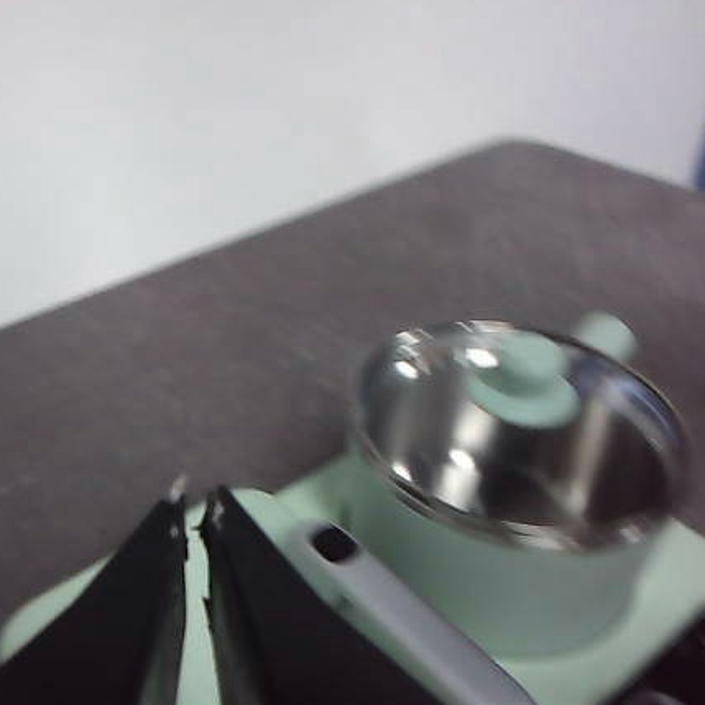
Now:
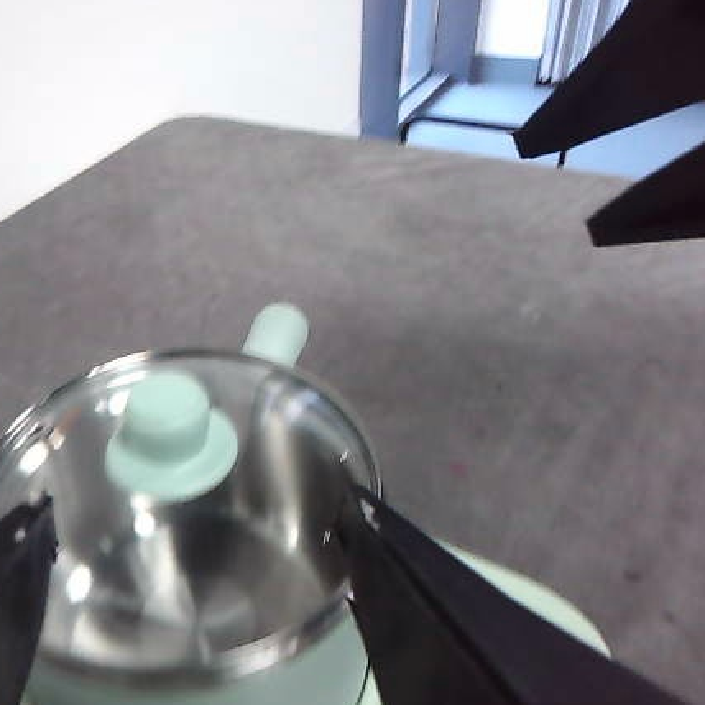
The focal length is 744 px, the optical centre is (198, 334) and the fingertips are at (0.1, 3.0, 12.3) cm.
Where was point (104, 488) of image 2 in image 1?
[437, 416]
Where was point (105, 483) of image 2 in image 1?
[444, 415]
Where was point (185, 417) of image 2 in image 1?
[545, 367]
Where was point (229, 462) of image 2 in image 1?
[568, 413]
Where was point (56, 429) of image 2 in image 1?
[418, 361]
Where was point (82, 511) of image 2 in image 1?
[416, 431]
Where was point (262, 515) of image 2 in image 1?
[555, 479]
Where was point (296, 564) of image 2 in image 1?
[577, 521]
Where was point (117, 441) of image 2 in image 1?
[475, 374]
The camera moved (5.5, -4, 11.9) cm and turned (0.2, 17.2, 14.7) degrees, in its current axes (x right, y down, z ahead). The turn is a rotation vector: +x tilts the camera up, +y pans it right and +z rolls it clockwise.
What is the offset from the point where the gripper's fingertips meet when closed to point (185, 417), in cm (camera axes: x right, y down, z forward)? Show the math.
Same point in image 1: (545, 367)
Lens distortion: small
Corrected for the turn = (545, 367) rotated by (-0.2, -17.2, -14.7) degrees = (300, 312)
Shift in x = 300 − 185 = 115 px
Pixels from centre = 300 − 198 = 102 px
Depth = (focal length × move right − pixels from centre × move ahead) / shift = (744 × 5.5 − 102 × 11.9) / 115 = (4092 − 1213.8) / 115 = 2878.2 / 115 = 25.0 cm
Right of the camera = (x − centre x) × depth / focal length = (185 − 198) × 25.0 / 744 = -0.4 cm
Down from the camera = (y − centre y) × depth / focal length = (417 − 334) × 25.0 / 744 = 2.8 cm
Offset = (right, down, depth) − fingertips = (-0.4, 2.8, 25.0) − (0.1, 3.0, 12.3) = (-0.5, -0.2, 12.7) cm
If I closed now, would that point be between the fingertips? no
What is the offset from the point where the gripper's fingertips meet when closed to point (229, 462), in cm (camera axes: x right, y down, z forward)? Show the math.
Same point in image 1: (568, 413)
Lens distortion: small
Corrected for the turn = (568, 413) rotated by (-0.2, -17.2, -14.7) degrees = (328, 348)
Shift in y = 348 − 462 = -114 px
Pixels from centre = 348 − 334 = 14 px
Depth = (focal length × move down − pixels from centre × move ahead) / shift = (744 × (-4) − 14 × 11.9) / (-114) = (-2976 − 166.6) / (-114) = -3142.6 / (-114) = 27.6 cm
Right of the camera = (x − centre x) × depth / focal length = (229 − 198) × 27.6 / 744 = 1.2 cm
Down from the camera = (y − centre y) × depth / focal length = (462 − 334) × 27.6 / 744 = 4.7 cm
Offset = (right, down, depth) − fingertips = (1.2, 4.7, 27.6) − (0.1, 3.0, 12.3) = (1.1, 1.7, 15.3) cm
If I closed now, would that point be between the fingertips? no
